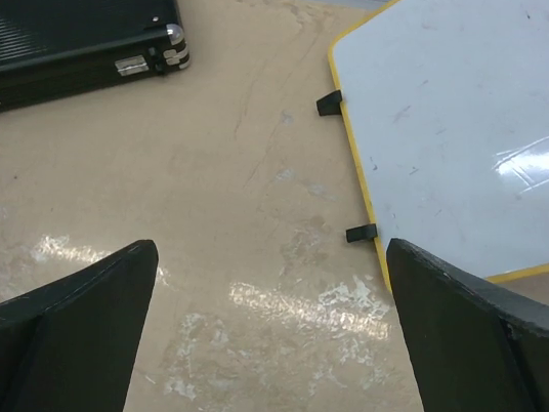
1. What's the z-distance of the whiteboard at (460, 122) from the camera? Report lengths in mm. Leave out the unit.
354
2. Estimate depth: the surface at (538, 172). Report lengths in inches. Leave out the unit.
12.2
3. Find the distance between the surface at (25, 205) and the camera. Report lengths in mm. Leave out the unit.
428
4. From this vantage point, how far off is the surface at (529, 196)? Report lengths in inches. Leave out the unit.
12.2
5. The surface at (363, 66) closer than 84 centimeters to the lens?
Yes
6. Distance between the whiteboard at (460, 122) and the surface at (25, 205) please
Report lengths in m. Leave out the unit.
0.444
